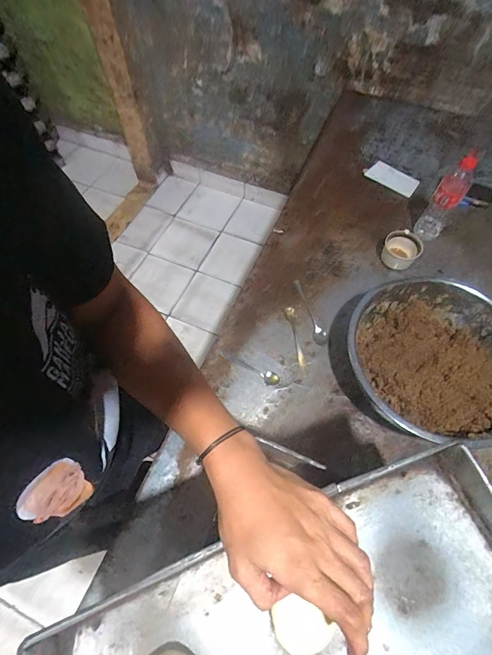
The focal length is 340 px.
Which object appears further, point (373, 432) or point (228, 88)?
point (228, 88)

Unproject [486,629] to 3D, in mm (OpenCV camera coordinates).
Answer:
(236, 296, 337)

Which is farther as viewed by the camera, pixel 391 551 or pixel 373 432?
pixel 373 432

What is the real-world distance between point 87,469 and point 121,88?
2067mm

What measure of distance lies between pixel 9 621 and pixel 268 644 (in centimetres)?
132.6

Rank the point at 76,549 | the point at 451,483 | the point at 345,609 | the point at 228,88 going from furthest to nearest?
the point at 228,88 → the point at 76,549 → the point at 451,483 → the point at 345,609

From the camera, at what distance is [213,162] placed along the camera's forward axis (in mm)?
2137

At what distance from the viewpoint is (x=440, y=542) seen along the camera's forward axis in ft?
1.217

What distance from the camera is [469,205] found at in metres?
1.060

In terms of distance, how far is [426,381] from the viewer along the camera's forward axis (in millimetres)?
712

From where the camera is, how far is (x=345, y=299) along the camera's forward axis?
0.862m

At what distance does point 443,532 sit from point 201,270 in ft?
5.507

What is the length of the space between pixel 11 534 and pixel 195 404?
0.188 metres

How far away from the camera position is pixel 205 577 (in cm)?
35.3

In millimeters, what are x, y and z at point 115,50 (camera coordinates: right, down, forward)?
(-621, -1322, 1642)

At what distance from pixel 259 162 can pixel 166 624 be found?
2.049m

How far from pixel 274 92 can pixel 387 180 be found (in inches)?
33.19

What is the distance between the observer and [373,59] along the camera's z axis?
143.9 cm

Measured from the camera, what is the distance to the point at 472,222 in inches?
42.55

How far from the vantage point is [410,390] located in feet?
2.285

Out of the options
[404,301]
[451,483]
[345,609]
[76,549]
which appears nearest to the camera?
[345,609]

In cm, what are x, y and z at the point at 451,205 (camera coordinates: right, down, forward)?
(52.0, -31.0, 87.3)

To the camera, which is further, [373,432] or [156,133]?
[156,133]
